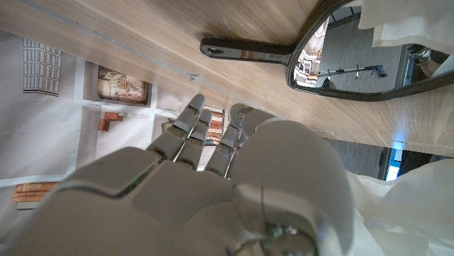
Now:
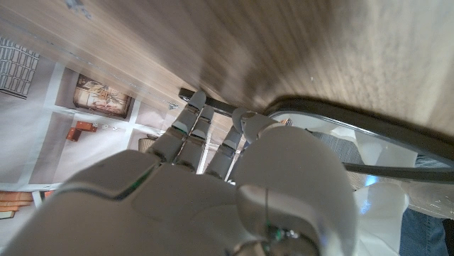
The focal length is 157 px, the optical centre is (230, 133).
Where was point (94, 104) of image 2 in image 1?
[116, 94]
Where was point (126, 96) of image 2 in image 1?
[144, 82]
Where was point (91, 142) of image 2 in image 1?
[120, 131]
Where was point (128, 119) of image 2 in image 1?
[149, 105]
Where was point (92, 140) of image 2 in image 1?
[121, 129]
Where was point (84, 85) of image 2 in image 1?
[105, 77]
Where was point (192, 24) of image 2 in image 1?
out of view
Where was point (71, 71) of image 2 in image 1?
[91, 64]
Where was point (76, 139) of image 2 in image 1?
[106, 129]
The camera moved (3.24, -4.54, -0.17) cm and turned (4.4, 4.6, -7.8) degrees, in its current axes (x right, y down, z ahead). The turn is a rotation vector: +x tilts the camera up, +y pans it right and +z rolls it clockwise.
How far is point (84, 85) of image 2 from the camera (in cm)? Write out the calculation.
In image 1: (105, 77)
Lens distortion: small, but non-square pixels can throw off triangulation
Depth by eye ~ 46.0 cm
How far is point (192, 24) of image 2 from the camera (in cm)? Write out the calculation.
In image 1: out of view, so can't triangulate
Depth by eye ~ 8.1 cm
